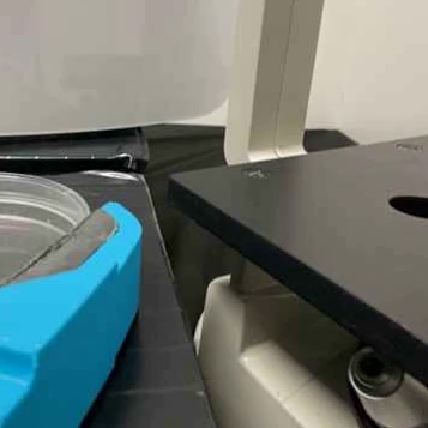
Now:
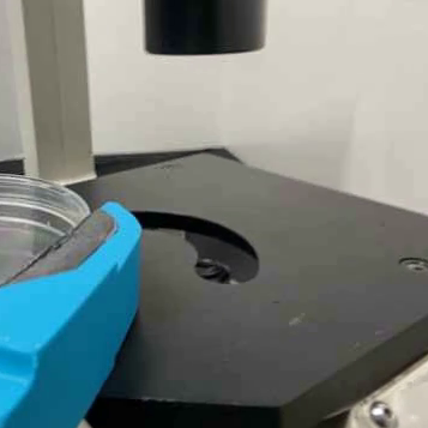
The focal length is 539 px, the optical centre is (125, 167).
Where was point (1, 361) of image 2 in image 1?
on the gripper
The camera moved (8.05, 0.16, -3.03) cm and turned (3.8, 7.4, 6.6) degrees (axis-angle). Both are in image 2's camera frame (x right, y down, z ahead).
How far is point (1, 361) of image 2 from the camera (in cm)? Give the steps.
Match in image 1: it moves with the camera, so can't triangulate
Depth by eye: about 7.0 cm
